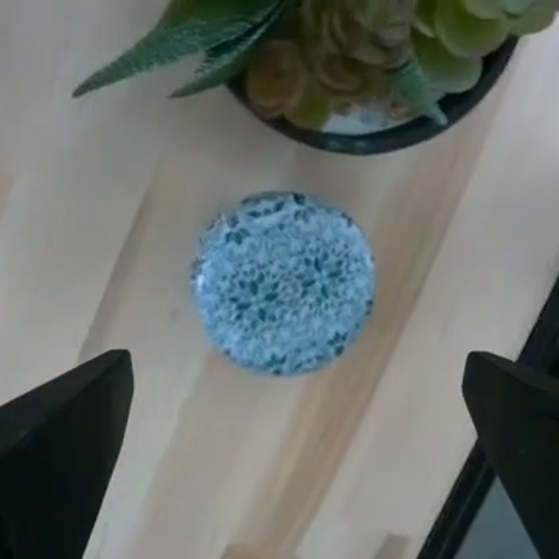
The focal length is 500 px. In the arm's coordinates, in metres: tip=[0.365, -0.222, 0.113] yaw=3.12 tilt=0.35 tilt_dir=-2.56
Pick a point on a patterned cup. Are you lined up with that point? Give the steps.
Patterned cup: at (284, 280)
Spot straight below the gripper: (239, 319)
Offset right in the picture ≈ 0.016 m
Offset up in the picture ≈ 0.012 m
Picture right, in the arm's axes = (cos(yaw), sin(yaw)) = (cos(3.12), sin(3.12)) = (-1.000, 0.022)
Picture up, in the arm's axes = (-sin(yaw), cos(yaw)) = (-0.022, -1.000)
Move = offset right × picture right + offset up × picture up = 0.016 × (-1.000, 0.022) + 0.012 × (-0.022, -1.000) = (-0.016, -0.012) m
Target = tip + move = (0.365, -0.222) + (-0.016, -0.012) = (0.349, -0.234) m
Length of the move = √((-0.016)² + (-0.012)²) = 0.02000 m
Lined up (within 0.02 m)? 0.02000 ≥ 0.02, so no
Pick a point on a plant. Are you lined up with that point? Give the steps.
Plant: at (367, 56)
Spot straight below the gripper: (239, 319)
Offset right in the picture ≈ 0.023 m
Offset up in the picture ≈ 0.072 m
Picture right, in the arm's axes = (cos(yaw), sin(yaw)) = (cos(3.12), sin(3.12)) = (-1.000, 0.022)
Picture up, in the arm's axes = (-sin(yaw), cos(yaw)) = (-0.022, -1.000)
Move = offset right × picture right + offset up × picture up = 0.023 × (-1.000, 0.022) + 0.072 × (-0.022, -1.000) = (-0.025, -0.071) m
Target = tip + move = (0.365, -0.222) + (-0.025, -0.071) = (0.340, -0.293) m
Length of the move = √((-0.025)² + (-0.071)²) = 0.075 m
Lined up (within 0.02 m)? 0.075 ≥ 0.02, so no
